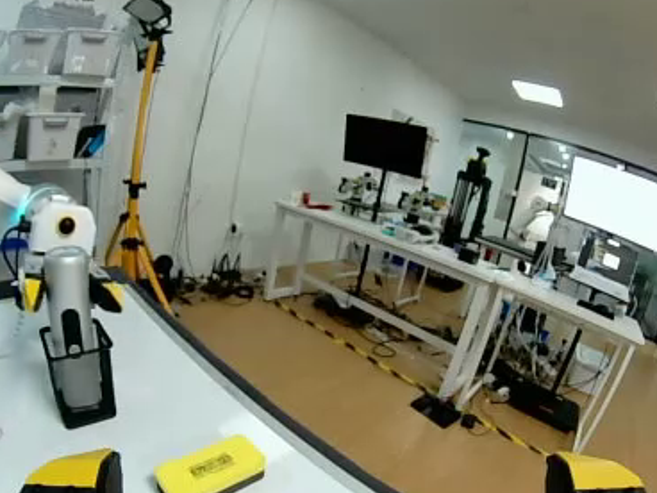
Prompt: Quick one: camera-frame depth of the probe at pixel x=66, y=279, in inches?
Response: 11.9 in.

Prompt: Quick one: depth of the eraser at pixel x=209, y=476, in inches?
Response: 11.3 in.

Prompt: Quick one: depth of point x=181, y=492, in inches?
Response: 10.3 in.

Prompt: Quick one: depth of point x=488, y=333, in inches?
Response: 70.1 in.

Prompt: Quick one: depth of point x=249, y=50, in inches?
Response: 105.1 in.

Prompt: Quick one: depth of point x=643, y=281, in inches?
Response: 161.0 in.

